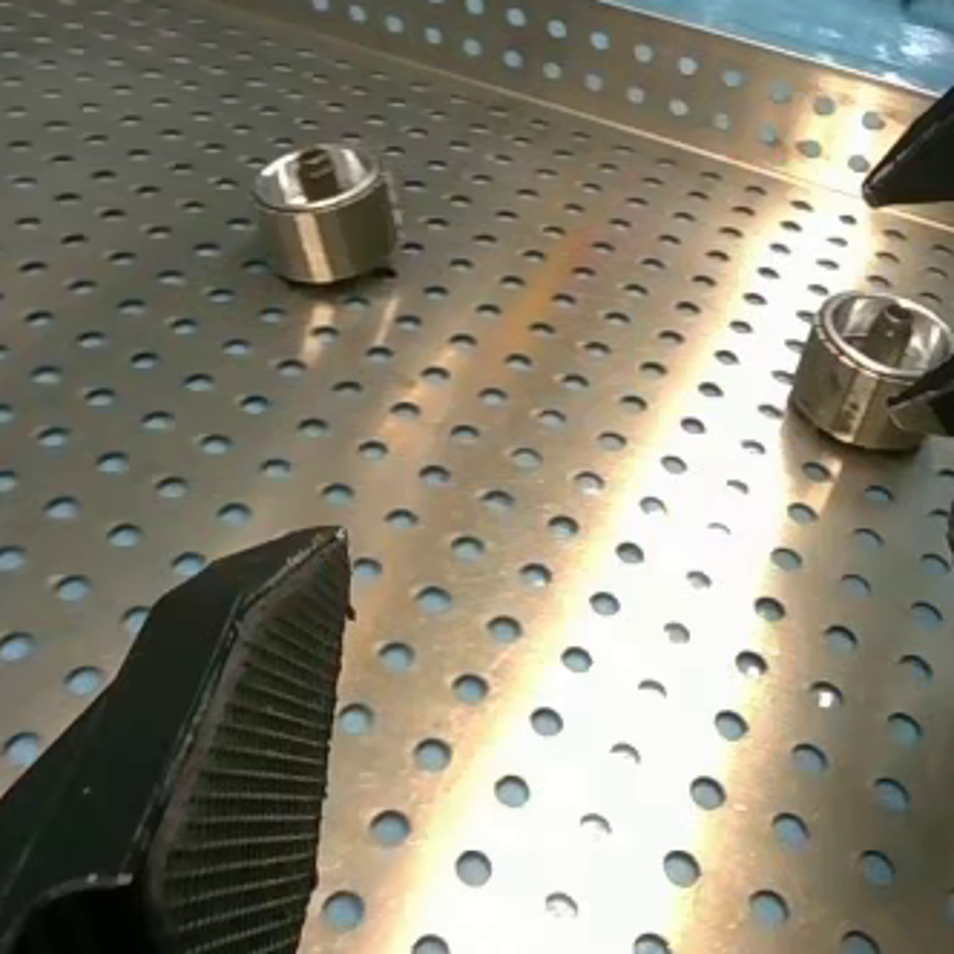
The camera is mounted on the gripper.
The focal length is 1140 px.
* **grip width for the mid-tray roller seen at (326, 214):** 32 millimeters
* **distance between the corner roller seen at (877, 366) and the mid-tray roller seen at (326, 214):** 131 millimeters
